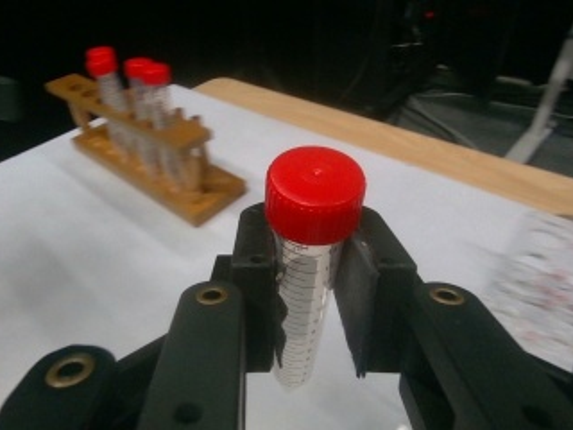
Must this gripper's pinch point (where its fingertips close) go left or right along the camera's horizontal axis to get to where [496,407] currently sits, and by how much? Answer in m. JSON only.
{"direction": "right", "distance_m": 0.021}

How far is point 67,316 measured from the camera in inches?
11.14

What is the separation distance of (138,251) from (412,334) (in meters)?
0.301

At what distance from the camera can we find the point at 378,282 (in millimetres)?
70

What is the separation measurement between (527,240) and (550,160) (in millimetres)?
1470

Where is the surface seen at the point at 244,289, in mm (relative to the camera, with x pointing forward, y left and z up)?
(72, 8, -14)

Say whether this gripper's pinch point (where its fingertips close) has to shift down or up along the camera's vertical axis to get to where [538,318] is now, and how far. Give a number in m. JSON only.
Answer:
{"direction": "down", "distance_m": 0.043}

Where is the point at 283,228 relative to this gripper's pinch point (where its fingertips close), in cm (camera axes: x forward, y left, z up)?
(-3.9, 0.4, 0.4)

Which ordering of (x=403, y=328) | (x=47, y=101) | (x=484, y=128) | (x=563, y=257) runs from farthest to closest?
(x=484, y=128) > (x=47, y=101) > (x=563, y=257) > (x=403, y=328)

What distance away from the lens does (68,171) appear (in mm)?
433

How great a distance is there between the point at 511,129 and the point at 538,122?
142mm

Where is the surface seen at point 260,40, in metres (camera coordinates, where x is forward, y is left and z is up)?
(1.531, 0.105, 0.691)

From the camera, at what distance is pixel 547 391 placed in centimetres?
4.9

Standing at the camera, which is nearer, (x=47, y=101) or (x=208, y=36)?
(x=47, y=101)

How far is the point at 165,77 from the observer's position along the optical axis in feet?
0.986

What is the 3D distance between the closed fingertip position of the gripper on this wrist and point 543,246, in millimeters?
179

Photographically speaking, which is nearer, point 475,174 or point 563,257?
point 563,257

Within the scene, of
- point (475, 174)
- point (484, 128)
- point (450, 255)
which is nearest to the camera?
point (450, 255)

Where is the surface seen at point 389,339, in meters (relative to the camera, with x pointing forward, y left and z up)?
(0.076, -0.020, -0.024)

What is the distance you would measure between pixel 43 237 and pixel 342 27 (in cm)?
132.8

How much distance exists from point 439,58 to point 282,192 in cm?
216.9

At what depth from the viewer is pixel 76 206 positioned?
38.3cm

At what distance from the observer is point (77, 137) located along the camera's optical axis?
0.465 meters

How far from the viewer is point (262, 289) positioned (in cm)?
7.3

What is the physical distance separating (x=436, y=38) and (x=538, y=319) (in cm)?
196.7

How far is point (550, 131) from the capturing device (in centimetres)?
157.1

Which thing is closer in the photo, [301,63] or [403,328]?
[403,328]
